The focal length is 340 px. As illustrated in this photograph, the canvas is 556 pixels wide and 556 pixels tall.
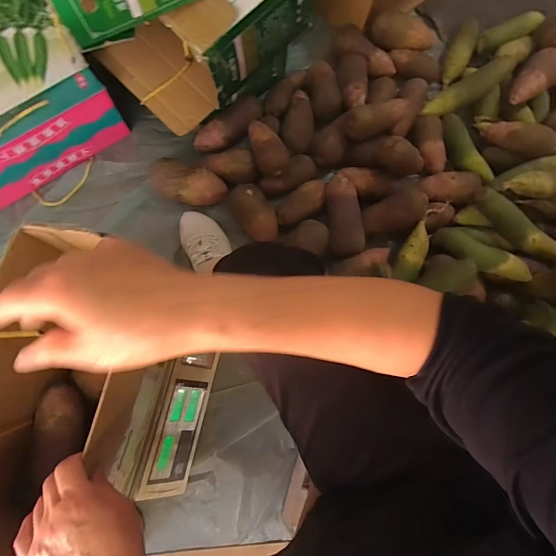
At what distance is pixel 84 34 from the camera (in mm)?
491

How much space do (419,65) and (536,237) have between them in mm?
499

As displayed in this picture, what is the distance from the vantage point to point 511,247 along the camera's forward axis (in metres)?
0.74

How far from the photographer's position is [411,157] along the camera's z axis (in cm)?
71.7

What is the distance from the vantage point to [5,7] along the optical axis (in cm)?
51.3

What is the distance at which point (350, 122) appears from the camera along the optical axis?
2.382 ft

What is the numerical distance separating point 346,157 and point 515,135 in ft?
1.23

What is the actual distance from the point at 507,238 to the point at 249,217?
56.3cm

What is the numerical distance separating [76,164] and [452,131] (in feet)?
2.88

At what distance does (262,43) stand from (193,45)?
0.497 feet

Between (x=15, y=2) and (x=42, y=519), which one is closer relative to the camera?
(x=42, y=519)

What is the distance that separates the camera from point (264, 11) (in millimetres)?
572

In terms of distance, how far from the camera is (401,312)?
22.0 cm

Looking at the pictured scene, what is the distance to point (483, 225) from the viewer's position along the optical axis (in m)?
0.76

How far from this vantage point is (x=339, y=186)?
71.6cm

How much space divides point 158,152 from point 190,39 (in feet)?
1.00

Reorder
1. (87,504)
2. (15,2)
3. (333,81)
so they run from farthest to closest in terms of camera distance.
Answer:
(333,81), (15,2), (87,504)

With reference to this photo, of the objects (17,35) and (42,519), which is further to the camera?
(17,35)

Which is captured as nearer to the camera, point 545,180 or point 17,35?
point 17,35

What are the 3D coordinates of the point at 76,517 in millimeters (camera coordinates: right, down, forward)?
(-165, 196, 275)

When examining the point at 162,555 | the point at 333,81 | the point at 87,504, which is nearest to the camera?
the point at 87,504

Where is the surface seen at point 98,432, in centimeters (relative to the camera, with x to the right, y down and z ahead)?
(-17.4, 14.9, 32.7)

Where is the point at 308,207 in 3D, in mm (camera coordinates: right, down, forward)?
(68, -156, 743)
